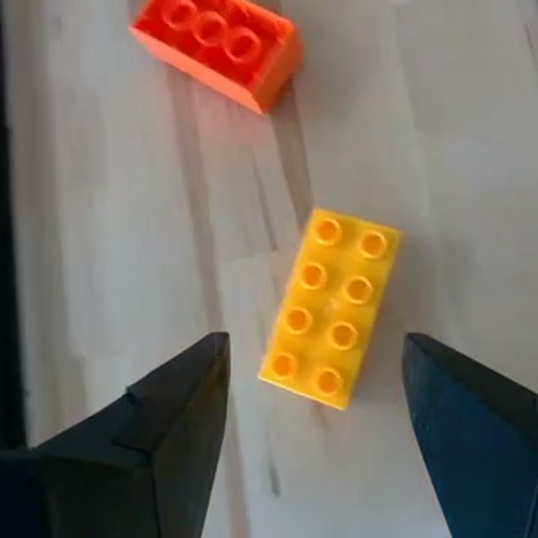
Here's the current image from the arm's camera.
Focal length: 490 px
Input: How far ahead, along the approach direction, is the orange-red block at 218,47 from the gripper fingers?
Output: 11.5 centimeters
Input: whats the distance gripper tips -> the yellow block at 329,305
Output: 5.8 centimeters
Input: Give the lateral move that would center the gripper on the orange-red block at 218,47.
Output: 3.5 centimeters to the left
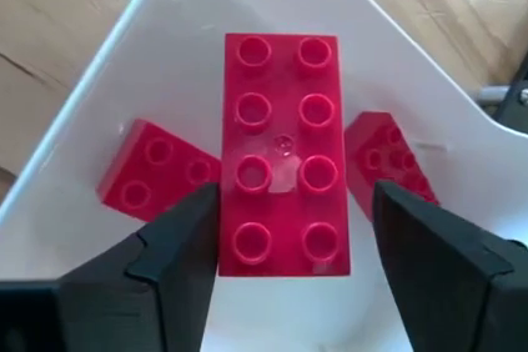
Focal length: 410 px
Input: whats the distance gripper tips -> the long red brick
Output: 1.4 centimeters
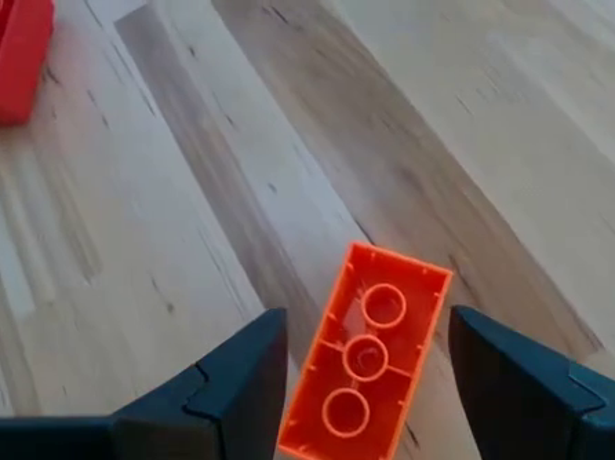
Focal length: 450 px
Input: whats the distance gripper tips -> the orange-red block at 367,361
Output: 2.5 centimeters
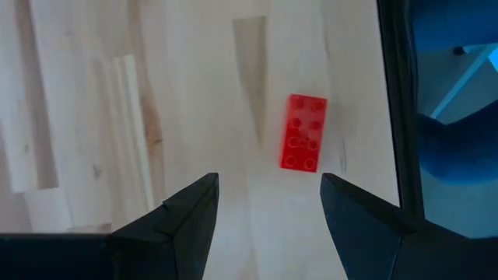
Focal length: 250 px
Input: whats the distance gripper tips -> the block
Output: 11.2 centimeters
